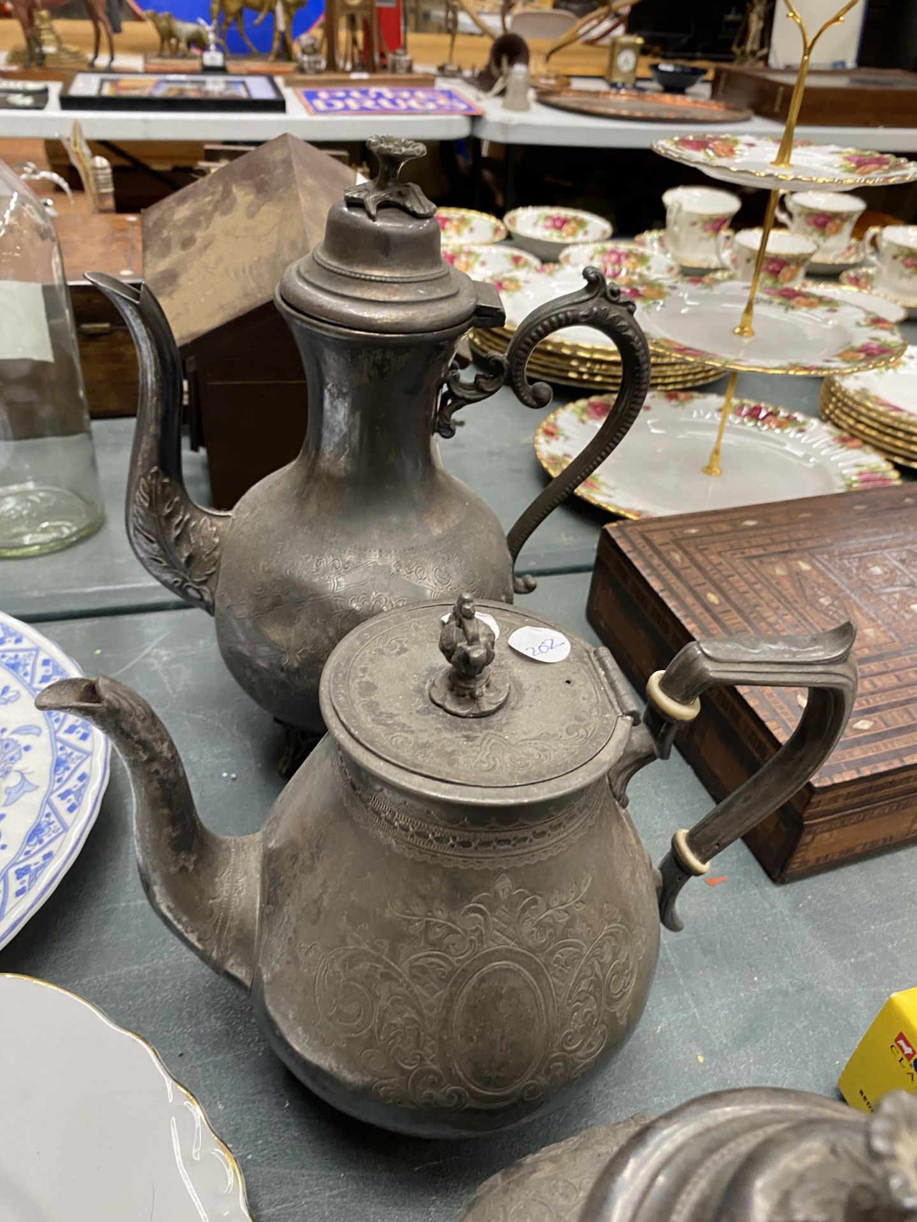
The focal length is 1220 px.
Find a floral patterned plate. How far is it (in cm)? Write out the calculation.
Pixel: (686, 449)
Endpoints: (535, 446), (894, 468)
Apparent size = sqrt((894 - 535)**2 + (468 - 446)**2) = 360 px
Actual size ~ 23.7 cm
Depth = focal length * actual size / apparent size = 1220 * 23.7 / 360 = 80.3 cm
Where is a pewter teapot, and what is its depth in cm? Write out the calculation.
Pixel: (458, 856)
Endpoints: (202, 955), (850, 698)
Apparent size = sqrt((850 - 202)**2 + (955 - 698)**2) = 697 px
Actual size ~ 24.4 cm
Depth = focal length * actual size / apparent size = 1220 * 24.4 / 697 = 42.7 cm
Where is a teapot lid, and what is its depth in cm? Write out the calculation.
Pixel: (470, 702)
Endpoints: (323, 677), (616, 723)
Apparent size = sqrt((616 - 323)**2 + (723 - 677)**2) = 297 px
Actual size ~ 10.3 cm
Depth = focal length * actual size / apparent size = 1220 * 10.3 / 297 = 42.3 cm
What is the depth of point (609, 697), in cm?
43.7
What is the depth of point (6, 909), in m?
0.493
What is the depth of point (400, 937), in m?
0.422
